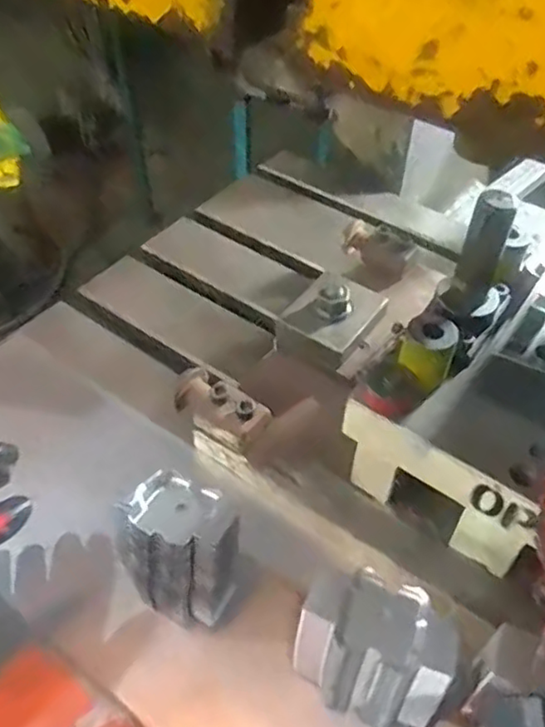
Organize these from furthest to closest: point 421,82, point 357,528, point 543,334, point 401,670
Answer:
1. point 357,528
2. point 543,334
3. point 401,670
4. point 421,82

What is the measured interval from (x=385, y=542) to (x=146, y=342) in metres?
0.335

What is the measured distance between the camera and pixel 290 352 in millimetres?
667

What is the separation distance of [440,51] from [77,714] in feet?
1.534

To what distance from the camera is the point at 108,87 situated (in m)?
2.184

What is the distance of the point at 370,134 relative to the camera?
890 millimetres

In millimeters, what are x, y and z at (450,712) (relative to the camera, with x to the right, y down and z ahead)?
(129, 250, 476)

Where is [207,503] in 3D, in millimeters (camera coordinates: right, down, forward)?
(-48, 103, 489)

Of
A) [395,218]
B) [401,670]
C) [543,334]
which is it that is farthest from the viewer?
[395,218]

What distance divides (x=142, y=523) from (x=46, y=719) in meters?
0.137

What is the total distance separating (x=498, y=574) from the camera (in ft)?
1.715

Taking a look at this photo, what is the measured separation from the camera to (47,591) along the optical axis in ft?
1.768

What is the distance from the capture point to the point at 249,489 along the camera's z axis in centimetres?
59.0

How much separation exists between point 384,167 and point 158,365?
44.6 centimetres

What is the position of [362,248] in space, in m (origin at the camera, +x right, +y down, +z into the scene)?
(0.111, -0.143, 0.772)

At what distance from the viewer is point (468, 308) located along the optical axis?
1.747 feet

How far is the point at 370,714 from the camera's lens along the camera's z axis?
1.544 feet

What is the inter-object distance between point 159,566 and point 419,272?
1.477 feet

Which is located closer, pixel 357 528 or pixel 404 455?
pixel 404 455

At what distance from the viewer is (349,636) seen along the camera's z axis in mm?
430

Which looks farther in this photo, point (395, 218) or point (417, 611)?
point (395, 218)

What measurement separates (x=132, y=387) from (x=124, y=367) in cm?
2.4

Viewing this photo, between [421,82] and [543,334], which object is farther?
[543,334]
